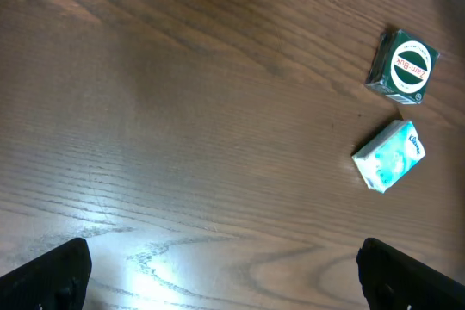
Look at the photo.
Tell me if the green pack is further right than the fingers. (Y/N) Y
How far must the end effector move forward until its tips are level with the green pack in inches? roughly 9.8 inches
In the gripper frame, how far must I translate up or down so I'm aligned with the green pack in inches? 1.3 inches up
